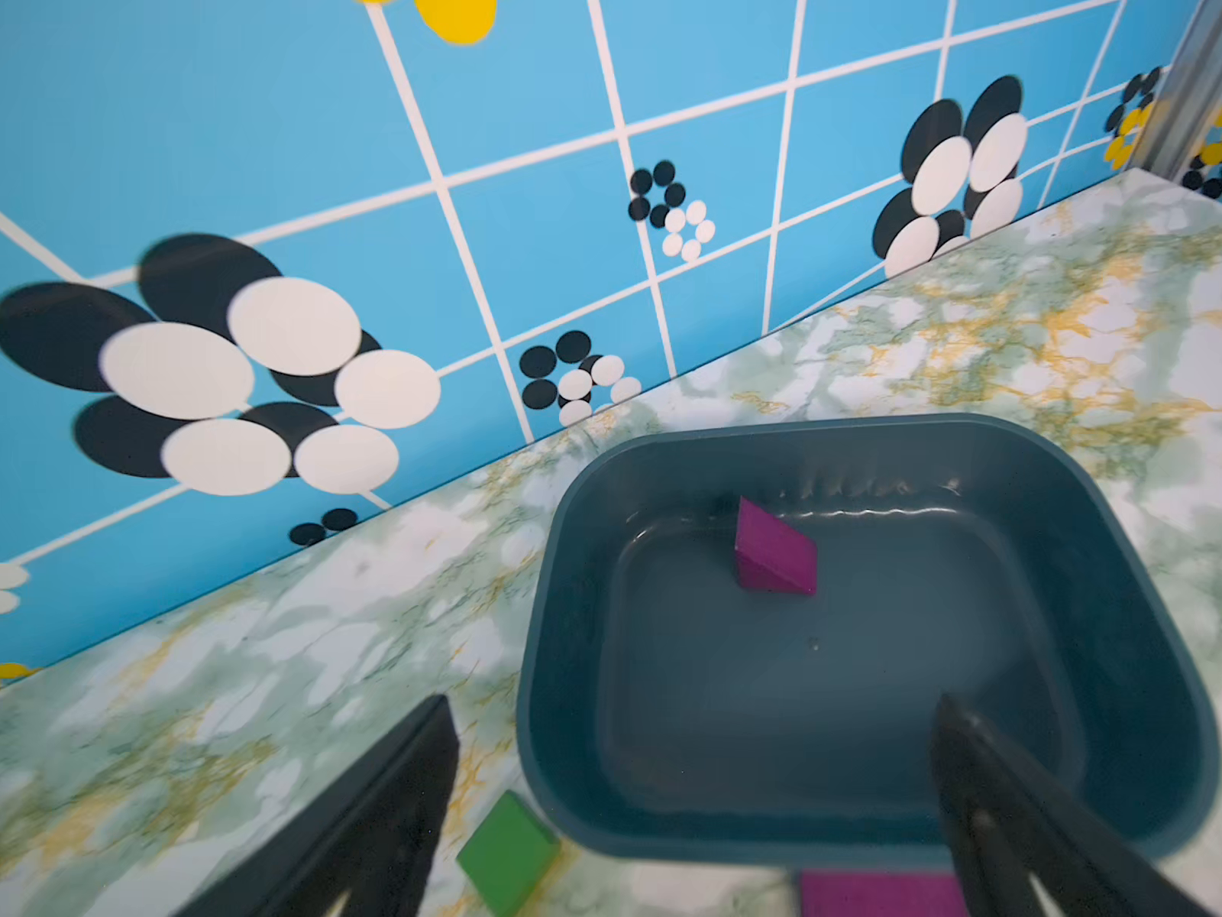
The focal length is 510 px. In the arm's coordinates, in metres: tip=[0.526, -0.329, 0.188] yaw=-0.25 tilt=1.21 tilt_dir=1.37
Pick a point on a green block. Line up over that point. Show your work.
Green block: pixel (506, 853)
Where the gripper would land: (731, 835)
Gap right in the image ~ -0.093 m
Gap up in the image ~ -0.005 m
Image right, in the arm's axes = (cos(yaw), sin(yaw)) = (cos(-0.25), sin(-0.25)) = (0.969, -0.247)
Image up, in the arm's axes = (-sin(yaw), cos(yaw)) = (0.247, 0.969)
Move = gap right * image right + gap up * image up = -0.093 * (0.969, -0.247) + (-0.005) * (0.247, 0.969) = (-0.091, 0.018) m
Target = tip + move = (0.526, -0.329) + (-0.091, 0.018) = (0.435, -0.311) m
Length of the move = sqrt((-0.091)**2 + 0.018**2) = 0.093 m
Already lined up (within 0.02 m)? 0.093 >= 0.02, so no
